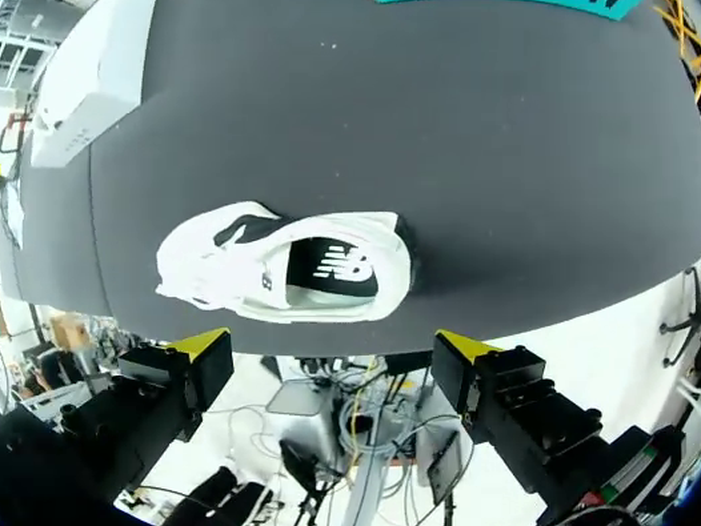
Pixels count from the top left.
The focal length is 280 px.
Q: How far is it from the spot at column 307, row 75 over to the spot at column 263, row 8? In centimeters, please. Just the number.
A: 14.3
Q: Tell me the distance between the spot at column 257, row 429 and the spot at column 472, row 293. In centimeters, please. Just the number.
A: 161.3
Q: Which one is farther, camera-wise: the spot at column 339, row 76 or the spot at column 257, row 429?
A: spot at column 257, row 429
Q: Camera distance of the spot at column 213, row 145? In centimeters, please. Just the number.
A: 29.6
